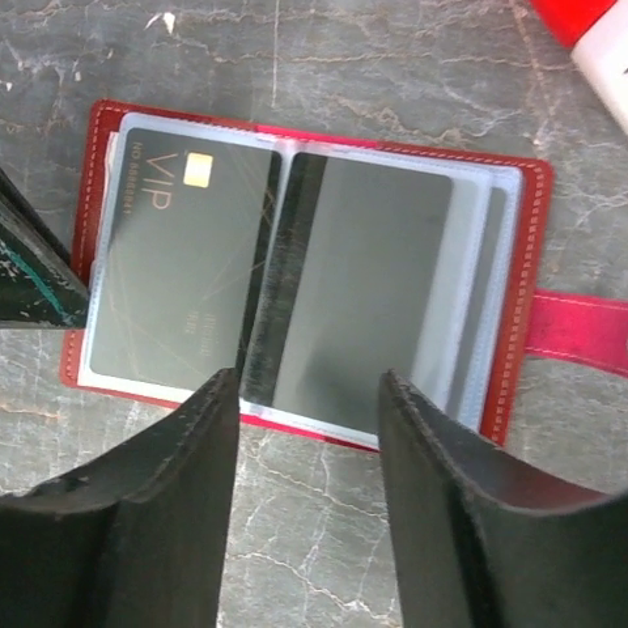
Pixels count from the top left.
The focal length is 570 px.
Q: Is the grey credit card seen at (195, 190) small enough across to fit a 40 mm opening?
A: No
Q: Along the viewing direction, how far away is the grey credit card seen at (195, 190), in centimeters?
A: Approximately 19 cm.
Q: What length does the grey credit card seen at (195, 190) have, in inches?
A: My estimate is 3 in.
